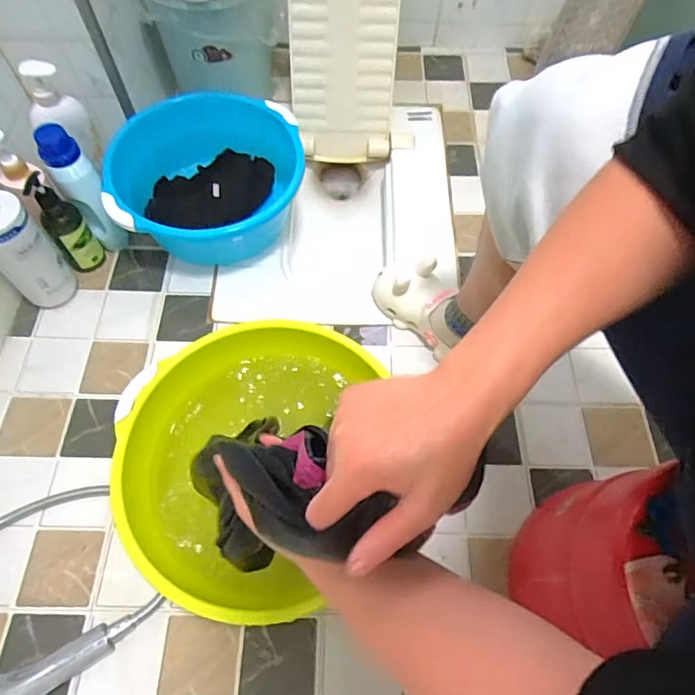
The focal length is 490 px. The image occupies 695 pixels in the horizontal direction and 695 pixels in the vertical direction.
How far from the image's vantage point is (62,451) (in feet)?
2.441

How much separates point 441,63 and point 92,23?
32.63 inches

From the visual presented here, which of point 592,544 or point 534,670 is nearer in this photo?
point 534,670

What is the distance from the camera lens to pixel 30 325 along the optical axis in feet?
2.770

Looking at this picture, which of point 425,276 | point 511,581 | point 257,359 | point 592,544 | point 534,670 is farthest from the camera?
point 425,276

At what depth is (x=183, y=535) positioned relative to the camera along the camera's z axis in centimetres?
63.6

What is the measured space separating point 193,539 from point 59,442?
0.952 ft

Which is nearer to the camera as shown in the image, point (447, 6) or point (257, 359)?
point (257, 359)

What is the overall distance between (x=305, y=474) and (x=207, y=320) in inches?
22.44

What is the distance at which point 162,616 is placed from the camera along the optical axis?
630 millimetres

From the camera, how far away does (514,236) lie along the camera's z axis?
1.596 feet

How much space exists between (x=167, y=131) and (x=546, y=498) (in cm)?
91.0

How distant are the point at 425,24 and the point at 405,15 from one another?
0.063 meters

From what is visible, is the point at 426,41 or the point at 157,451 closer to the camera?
the point at 157,451

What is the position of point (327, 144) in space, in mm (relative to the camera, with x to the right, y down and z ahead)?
(-45, -455, 1109)

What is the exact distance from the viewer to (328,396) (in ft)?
2.327

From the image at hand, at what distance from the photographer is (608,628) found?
448mm

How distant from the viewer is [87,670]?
0.604 metres

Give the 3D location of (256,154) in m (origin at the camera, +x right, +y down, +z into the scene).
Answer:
(-0.180, -0.382, 0.978)

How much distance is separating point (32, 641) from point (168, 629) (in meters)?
0.169

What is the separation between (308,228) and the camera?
115.3 centimetres

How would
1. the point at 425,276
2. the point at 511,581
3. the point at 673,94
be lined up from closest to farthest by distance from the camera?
the point at 673,94
the point at 511,581
the point at 425,276

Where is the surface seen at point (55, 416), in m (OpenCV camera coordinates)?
(-0.456, 0.107, 0.772)
